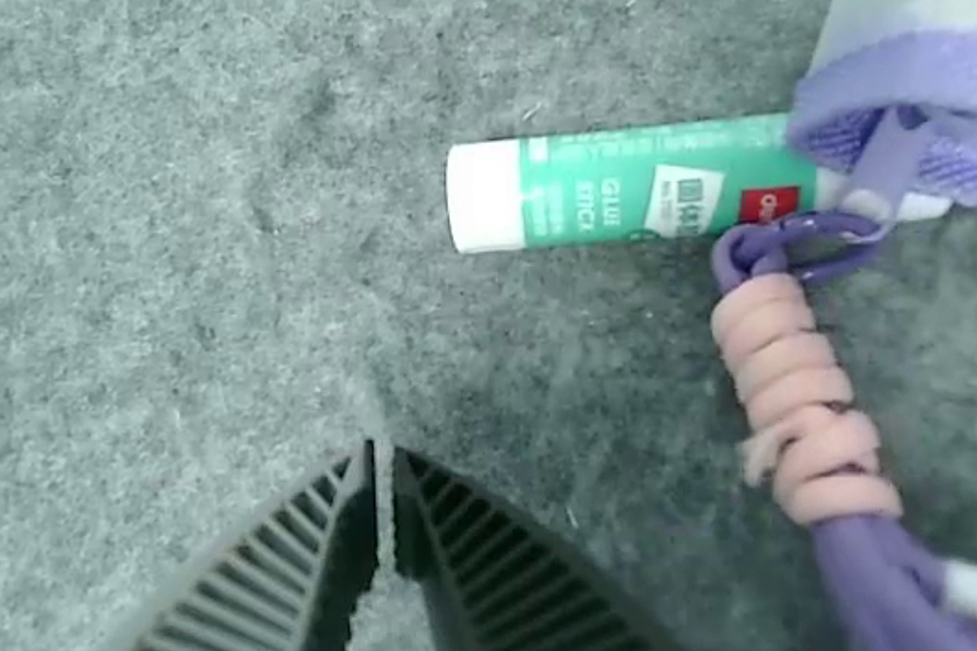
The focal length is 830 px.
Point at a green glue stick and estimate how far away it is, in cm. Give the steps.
Location: (631, 195)
Endpoints: (449, 202), (816, 167)
Size in the image = √((816 − 449)² + (202 − 167)²) = 369 px
Real size ≈ 5.9 cm
Distance = focal length × real size ÷ size in the image = 830 × 5.9 ÷ 369 = 13.3 cm
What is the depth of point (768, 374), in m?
0.126
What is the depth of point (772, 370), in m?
0.125
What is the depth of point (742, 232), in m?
0.136
